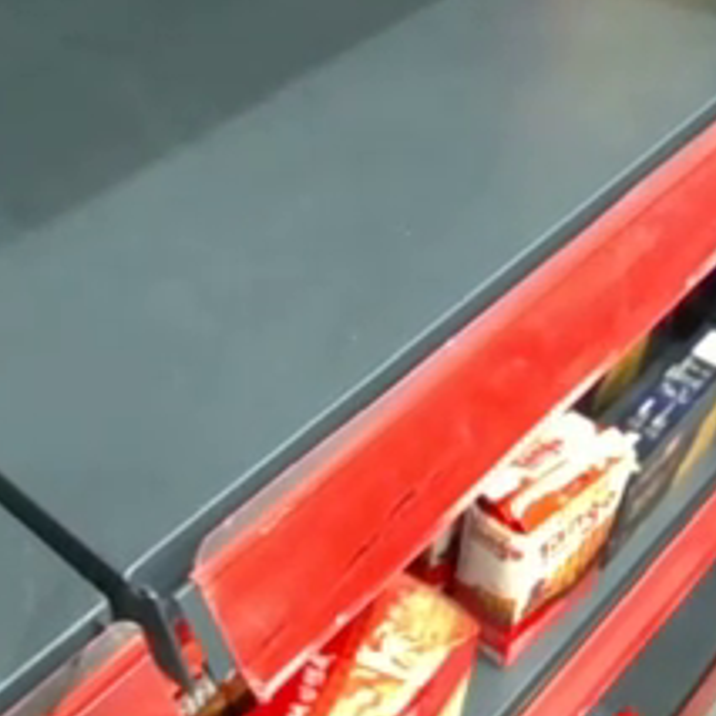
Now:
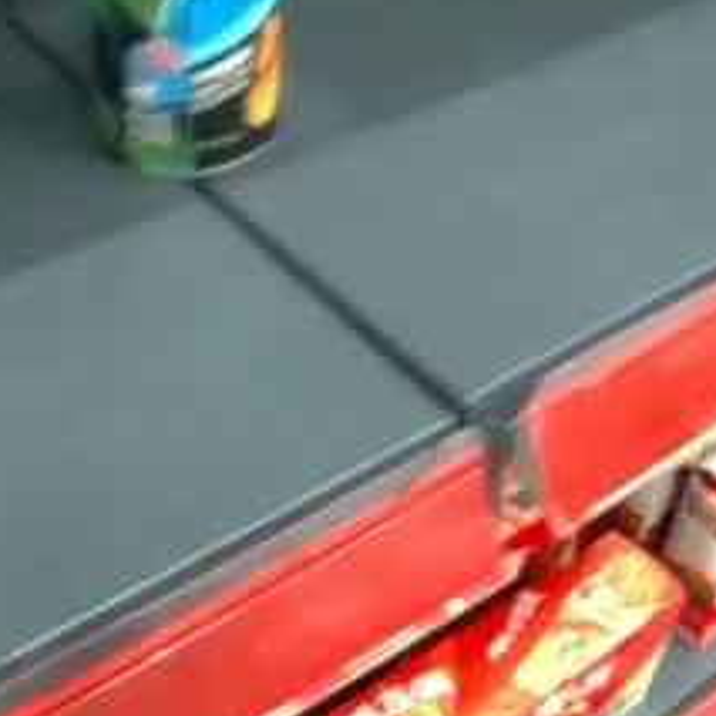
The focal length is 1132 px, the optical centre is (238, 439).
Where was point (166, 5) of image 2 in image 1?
out of view
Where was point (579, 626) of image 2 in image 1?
[373, 683]
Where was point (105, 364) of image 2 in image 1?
out of view
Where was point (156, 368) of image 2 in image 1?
out of view
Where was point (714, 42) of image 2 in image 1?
[392, 85]
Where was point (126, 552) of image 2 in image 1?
out of view
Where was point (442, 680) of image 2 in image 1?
out of view
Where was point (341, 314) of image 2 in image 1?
out of view
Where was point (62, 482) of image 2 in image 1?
out of view
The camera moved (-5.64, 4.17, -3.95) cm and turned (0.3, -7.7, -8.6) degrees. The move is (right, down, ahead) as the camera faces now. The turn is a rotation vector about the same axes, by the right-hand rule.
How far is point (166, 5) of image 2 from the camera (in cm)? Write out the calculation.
In image 1: out of view, so can't triangulate
Depth ≈ 33.5 cm
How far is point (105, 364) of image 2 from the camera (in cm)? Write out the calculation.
In image 1: out of view, so can't triangulate
Depth ≈ 31.9 cm
